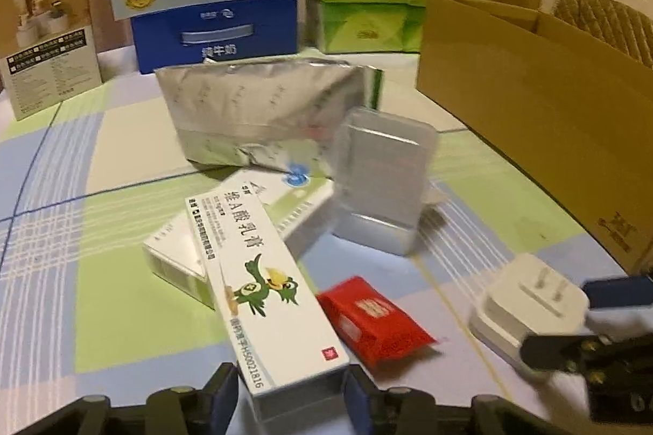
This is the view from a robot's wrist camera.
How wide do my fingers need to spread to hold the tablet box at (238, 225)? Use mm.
Around 38 mm, I'd say.
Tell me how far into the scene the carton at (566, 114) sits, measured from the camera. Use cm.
Maybe 25.8 cm.
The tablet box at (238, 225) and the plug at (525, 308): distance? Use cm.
Straight line: 15.8 cm.
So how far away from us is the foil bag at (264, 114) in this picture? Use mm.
Maybe 254 mm.
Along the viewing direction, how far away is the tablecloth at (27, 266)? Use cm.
It's about 25.2 cm away.
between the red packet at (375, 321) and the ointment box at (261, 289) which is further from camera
My answer is the red packet.
